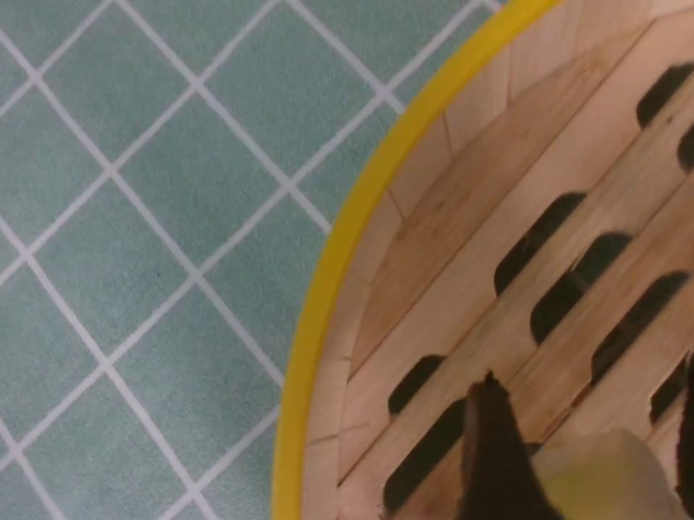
**Okay, point <126, 375> versus point <441, 135>: which one's closer to the camera?
1: point <126, 375> 2: point <441, 135>**
2

**the depth at point <572, 265>?
1: 10.4 cm 2: 14.9 cm 3: 21.4 cm**
2

**At what distance from the camera does point <405, 420> appear?
1: 23.5 cm 2: 14.9 cm**
2

**How far back from the lens is point <73, 470>?
1: 20.6 cm 2: 10.0 cm 3: 42.7 cm 4: 4.8 cm**
1

**How far do you reckon point <572, 265> is from point <423, 319>?
1: 3.5 cm 2: 1.7 cm**
1

**I'm trying to tell which is farther from the camera, point <423, 319> or point <206, 367>.
1: point <423, 319> 2: point <206, 367>**
2

**Please estimate how far point <126, 375> lies from point <206, 367>.
1: 2.7 cm 2: 1.6 cm**
1

